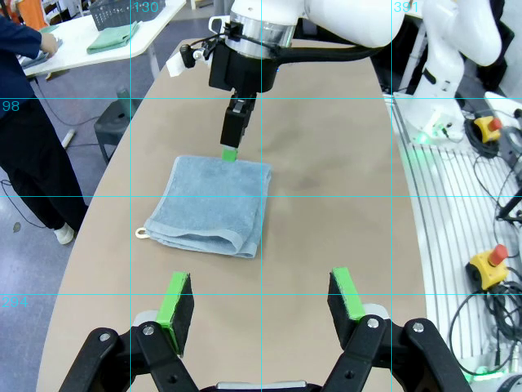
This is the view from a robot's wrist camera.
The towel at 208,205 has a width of 184 mm.
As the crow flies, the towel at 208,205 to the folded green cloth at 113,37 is 862 mm.
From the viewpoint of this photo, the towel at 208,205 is 497 mm away.
